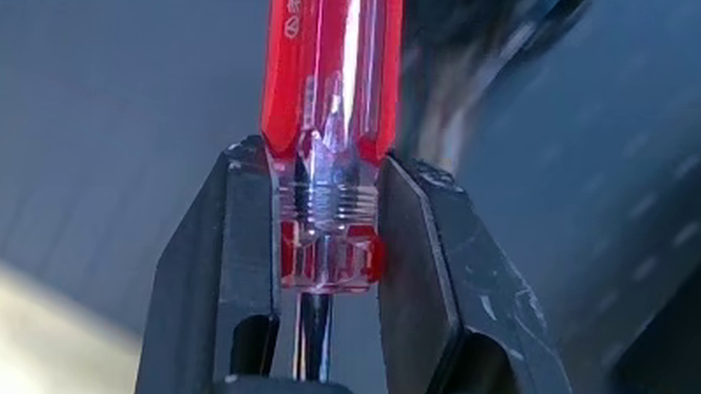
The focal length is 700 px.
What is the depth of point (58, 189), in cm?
34.4
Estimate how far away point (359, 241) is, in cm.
11.3
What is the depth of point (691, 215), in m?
0.292
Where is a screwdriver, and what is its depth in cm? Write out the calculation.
Location: (327, 122)
Opposite edges: (266, 74), (398, 84)
Size in the image = sqrt((398 - 266)^2 + (84 - 74)^2) = 132 px
Real size: about 2.3 cm
Depth = focal length * real size / size in the image = 700 * 2.3 / 132 = 12.2 cm
